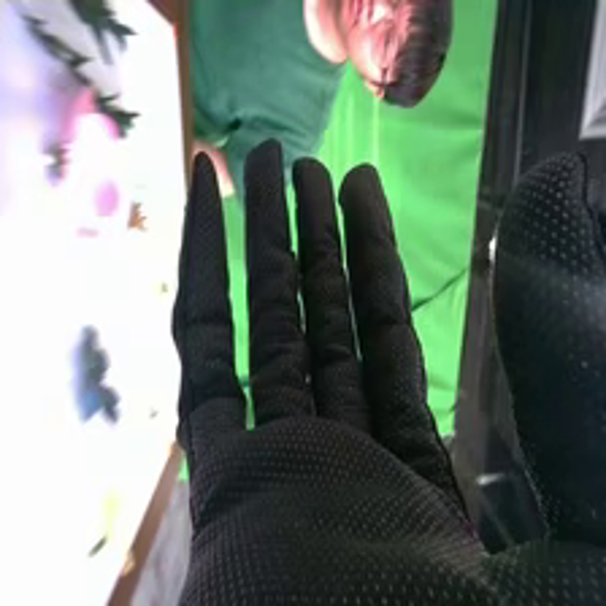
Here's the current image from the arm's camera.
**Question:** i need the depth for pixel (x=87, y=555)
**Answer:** About 214 millimeters.

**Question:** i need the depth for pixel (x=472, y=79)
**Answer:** About 1302 millimeters.

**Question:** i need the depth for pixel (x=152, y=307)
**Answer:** About 320 millimeters.

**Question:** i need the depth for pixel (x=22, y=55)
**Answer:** About 173 millimeters.

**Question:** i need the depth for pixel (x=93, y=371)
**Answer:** About 225 millimeters.

